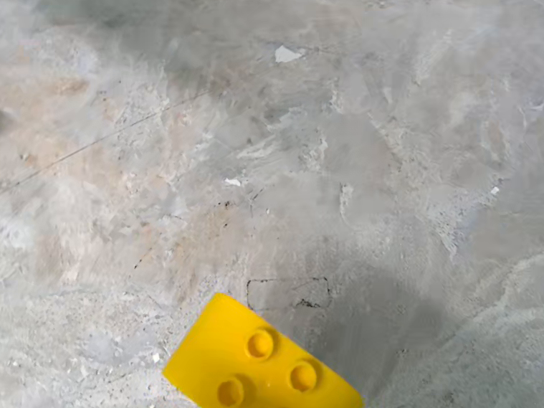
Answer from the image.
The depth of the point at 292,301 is thirty-two centimetres.
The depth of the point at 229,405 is fifteen centimetres.
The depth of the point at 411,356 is thirty-two centimetres.
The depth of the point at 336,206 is thirty-five centimetres.
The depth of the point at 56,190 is thirty-three centimetres.
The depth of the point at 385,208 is thirty-five centimetres.
